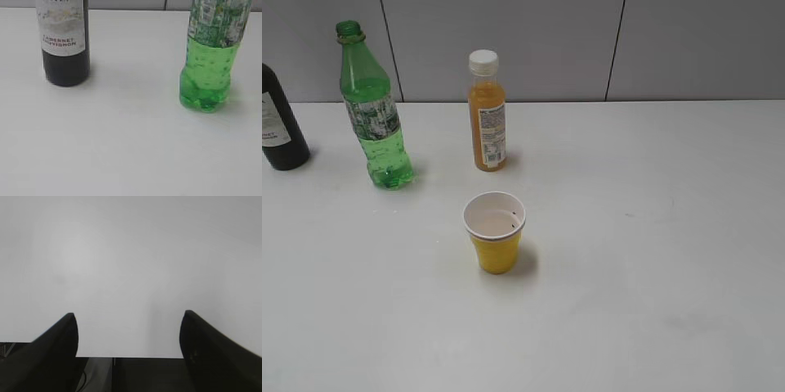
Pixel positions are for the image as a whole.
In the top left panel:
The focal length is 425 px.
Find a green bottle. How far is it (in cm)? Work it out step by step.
Position in the image: (217, 34)
Opposite edges: (188, 24), (243, 33)
Size in pixels = sqrt((243 - 188)^2 + (33 - 24)^2) = 56 px
Real size ≈ 5.8 cm
Distance from the camera = focal length * real size / size in pixels = 425 * 5.8 / 56 = 44.0 cm
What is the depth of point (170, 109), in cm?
52.4
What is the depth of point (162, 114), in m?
0.518
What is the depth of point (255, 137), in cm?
49.4
